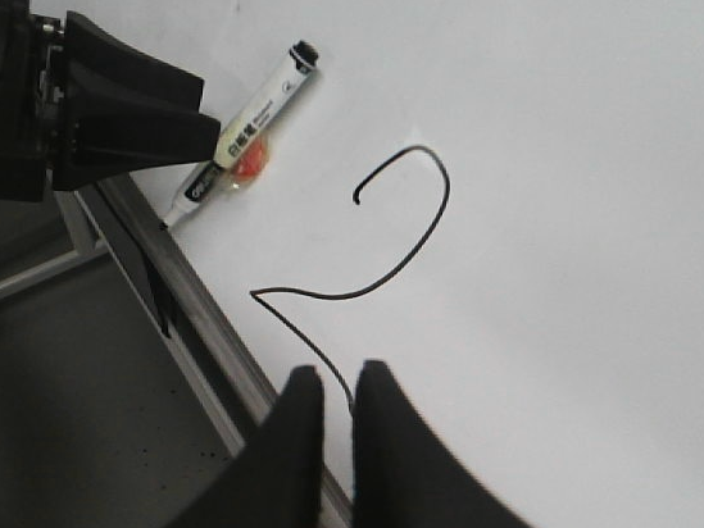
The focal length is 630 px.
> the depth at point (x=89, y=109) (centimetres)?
25.8
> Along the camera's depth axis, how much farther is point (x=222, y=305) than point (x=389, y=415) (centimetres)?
27.1
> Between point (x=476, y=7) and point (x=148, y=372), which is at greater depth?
point (x=148, y=372)
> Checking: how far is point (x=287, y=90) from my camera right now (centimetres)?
33.0
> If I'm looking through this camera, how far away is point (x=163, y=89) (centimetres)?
28.7
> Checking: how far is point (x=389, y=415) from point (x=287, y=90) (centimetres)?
26.7
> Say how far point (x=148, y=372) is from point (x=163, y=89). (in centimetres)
103.9
